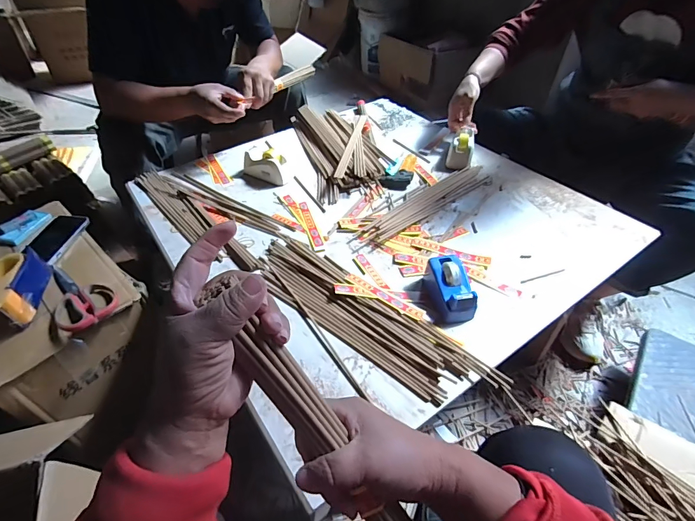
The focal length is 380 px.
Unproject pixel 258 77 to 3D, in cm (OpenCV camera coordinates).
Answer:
(-22.0, -44.8, 91.4)

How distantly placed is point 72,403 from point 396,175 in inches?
30.63

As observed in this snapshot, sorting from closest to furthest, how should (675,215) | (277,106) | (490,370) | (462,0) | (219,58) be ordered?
(490,370)
(675,215)
(219,58)
(277,106)
(462,0)

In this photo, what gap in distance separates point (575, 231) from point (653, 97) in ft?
1.26

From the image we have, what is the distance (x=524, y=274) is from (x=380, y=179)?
1.161 ft

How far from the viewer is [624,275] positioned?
3.082ft

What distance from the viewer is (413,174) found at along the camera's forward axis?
2.843 feet

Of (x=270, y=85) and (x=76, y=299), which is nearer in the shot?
(x=76, y=299)

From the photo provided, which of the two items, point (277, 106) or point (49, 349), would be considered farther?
point (277, 106)

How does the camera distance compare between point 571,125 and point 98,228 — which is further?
point 98,228

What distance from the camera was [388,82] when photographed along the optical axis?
224.9cm

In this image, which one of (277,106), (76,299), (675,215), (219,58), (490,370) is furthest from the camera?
(277,106)

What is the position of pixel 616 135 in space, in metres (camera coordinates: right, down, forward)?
(0.602, -0.284, 0.906)

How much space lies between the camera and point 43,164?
46.03 inches

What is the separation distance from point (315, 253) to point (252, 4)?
0.84 meters

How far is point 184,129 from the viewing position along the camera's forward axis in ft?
4.48

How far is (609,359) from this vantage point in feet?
3.45

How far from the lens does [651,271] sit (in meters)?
0.90

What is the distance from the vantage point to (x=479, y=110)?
117.7 cm

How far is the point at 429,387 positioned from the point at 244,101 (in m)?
0.75

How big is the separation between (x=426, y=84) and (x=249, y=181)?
145.1 cm

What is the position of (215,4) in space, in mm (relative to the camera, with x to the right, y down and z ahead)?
(-361, -697, 1002)

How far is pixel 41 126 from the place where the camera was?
74.28 inches
